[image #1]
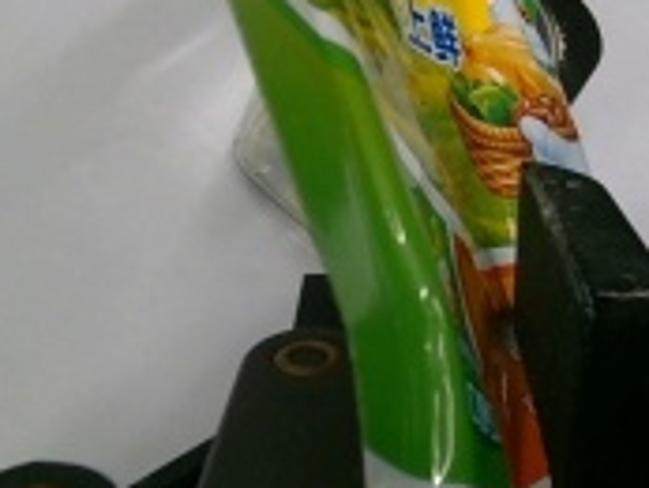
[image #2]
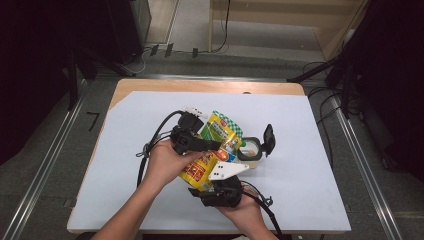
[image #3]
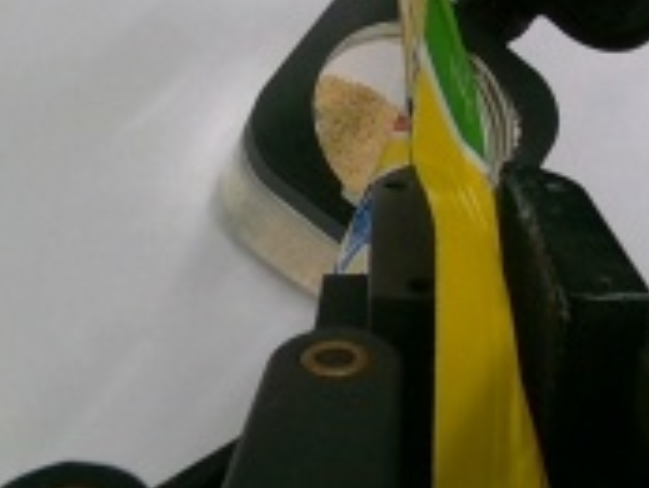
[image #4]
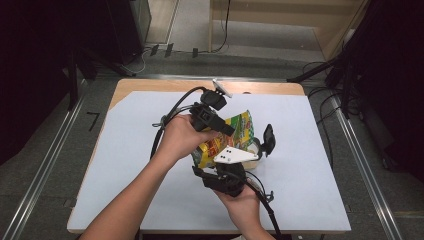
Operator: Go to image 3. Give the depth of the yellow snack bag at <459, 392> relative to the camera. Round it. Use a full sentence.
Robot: Measured from the camera, the yellow snack bag at <459, 392> is 8 centimeters away.
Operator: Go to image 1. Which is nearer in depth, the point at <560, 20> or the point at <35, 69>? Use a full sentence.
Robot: Between the point at <560, 20> and the point at <35, 69>, the one closer to the camera is the point at <560, 20>.
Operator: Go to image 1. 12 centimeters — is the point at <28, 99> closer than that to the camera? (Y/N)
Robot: N
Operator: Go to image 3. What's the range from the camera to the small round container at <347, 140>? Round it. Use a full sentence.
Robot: The image puts the small round container at <347, 140> at a depth of 29 centimeters.
